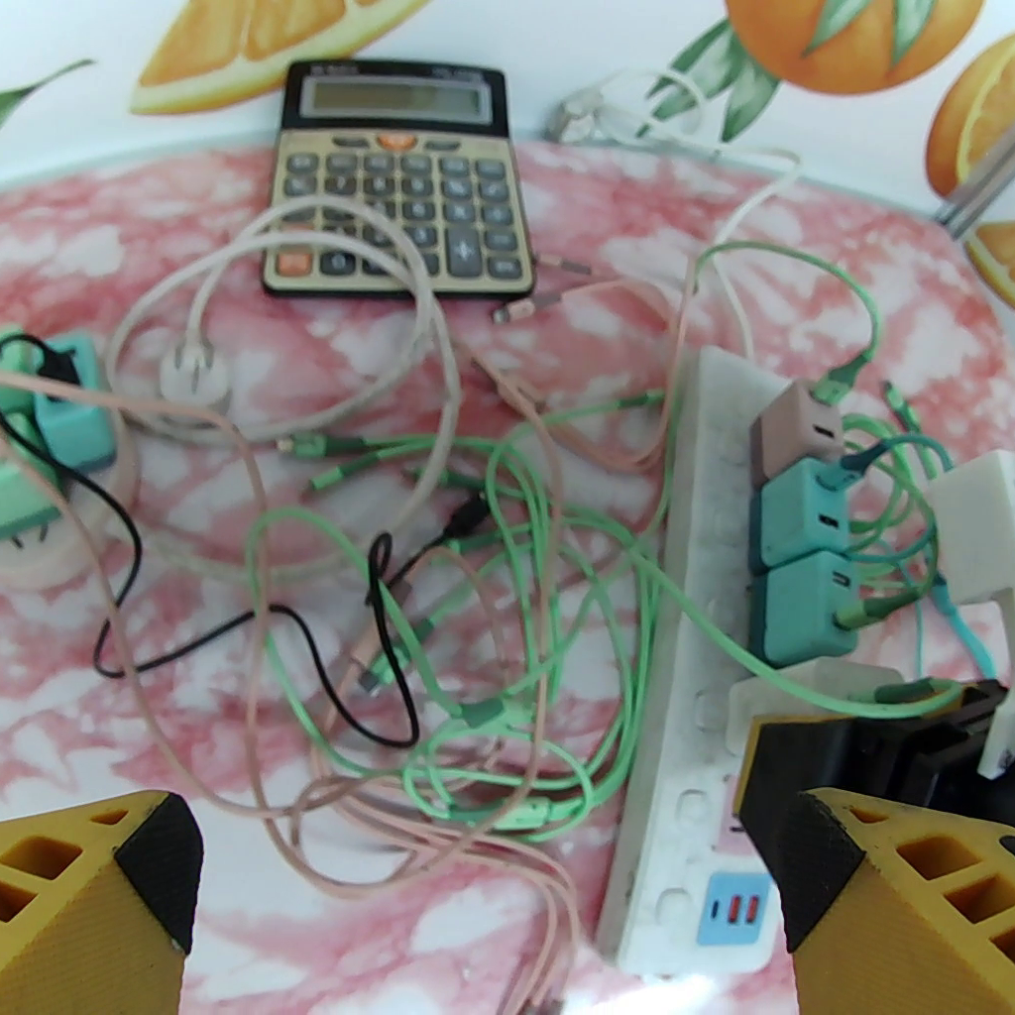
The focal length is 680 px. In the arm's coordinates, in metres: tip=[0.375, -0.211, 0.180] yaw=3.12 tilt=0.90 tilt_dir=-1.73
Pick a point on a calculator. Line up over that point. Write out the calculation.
Calculator: at (398, 179)
Spot straight below the gripper: (375, 797)
Error right in the picture: about -0.008 m (measured parallel to the ground, though from here the point appears right of the landing spot)
Error up in the picture: about 0.314 m
Picture right, in the arm's axes = (cos(yaw), sin(yaw)) = (cos(3.12), sin(3.12)) = (-1.000, 0.022)
Picture up, in the arm's axes = (-sin(yaw), cos(yaw)) = (-0.022, -1.000)
Move = error right * picture right + error up * picture up = -0.008 * (-1.000, 0.022) + 0.314 * (-0.022, -1.000) = (0.001, -0.314) m
Target = tip + move = (0.375, -0.211) + (0.001, -0.314) = (0.376, -0.525) m
Distance to move = sqrt(0.001^2 + (-0.314)^2) = 0.314 m
Lined up already (within 0.02 m)? 0.314 >= 0.02, so no
